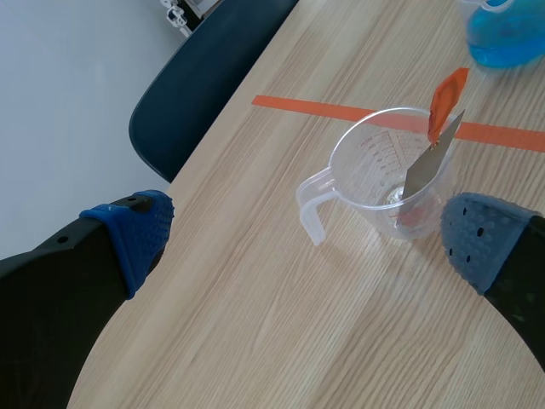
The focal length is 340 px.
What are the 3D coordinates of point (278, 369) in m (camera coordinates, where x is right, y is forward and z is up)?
(0.003, 0.315, -0.150)

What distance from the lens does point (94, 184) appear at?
1.09 m

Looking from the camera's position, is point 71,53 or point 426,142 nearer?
point 426,142

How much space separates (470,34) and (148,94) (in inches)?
20.72

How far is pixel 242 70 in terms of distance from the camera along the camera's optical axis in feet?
2.18

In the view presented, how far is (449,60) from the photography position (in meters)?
0.38

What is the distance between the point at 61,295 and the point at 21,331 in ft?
0.03

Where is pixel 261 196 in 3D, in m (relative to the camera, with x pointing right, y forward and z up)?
(-0.018, 0.439, 0.019)

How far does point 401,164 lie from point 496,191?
0.08m

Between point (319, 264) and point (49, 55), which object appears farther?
point (49, 55)

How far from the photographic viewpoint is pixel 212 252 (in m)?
0.44

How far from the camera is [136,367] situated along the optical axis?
41.7 cm

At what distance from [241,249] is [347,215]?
0.14 metres

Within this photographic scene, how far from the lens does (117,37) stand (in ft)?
4.58

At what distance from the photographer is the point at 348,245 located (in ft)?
1.10

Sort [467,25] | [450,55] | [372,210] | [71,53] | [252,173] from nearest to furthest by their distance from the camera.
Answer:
[372,210]
[467,25]
[450,55]
[252,173]
[71,53]

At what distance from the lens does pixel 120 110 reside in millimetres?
1289

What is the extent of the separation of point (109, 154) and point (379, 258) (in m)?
1.13

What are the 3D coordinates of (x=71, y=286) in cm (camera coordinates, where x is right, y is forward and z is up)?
(-4.5, 7.4, -1.7)

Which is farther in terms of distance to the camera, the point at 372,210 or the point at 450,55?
the point at 450,55

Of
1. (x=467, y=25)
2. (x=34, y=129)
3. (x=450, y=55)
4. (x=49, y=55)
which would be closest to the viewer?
(x=467, y=25)

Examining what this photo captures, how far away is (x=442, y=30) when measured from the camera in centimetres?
40.3

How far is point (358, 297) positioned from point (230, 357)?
151 millimetres
